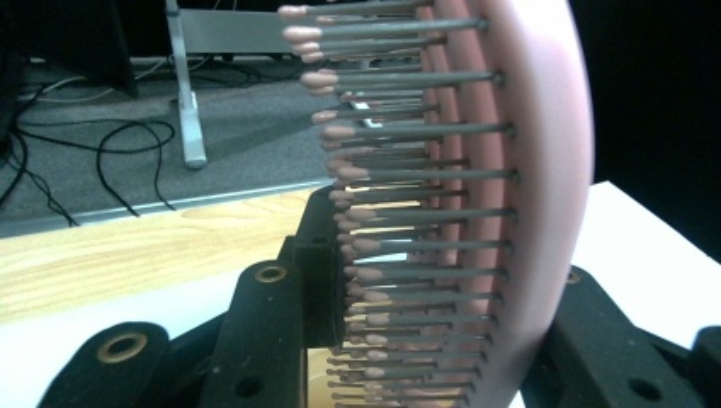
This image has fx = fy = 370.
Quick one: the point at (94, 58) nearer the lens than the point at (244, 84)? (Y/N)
Y

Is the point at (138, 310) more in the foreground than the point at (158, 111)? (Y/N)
Y

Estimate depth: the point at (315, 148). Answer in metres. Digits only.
1.49

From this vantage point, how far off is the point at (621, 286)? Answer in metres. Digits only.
0.33

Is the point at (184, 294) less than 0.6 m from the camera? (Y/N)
Y

